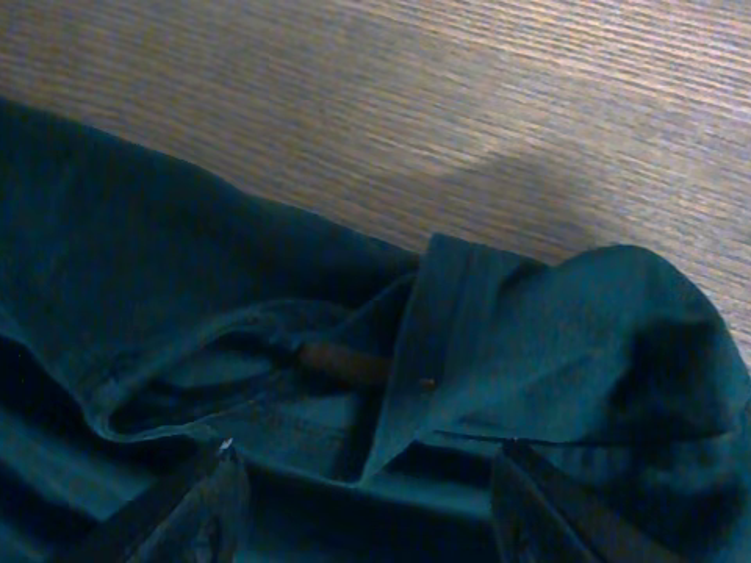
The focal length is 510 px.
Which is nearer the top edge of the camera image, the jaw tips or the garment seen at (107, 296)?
the garment seen at (107, 296)

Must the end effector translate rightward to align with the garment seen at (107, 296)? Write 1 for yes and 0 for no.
0

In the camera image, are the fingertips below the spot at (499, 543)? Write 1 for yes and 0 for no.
0

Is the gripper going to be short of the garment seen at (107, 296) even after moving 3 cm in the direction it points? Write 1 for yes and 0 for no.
1

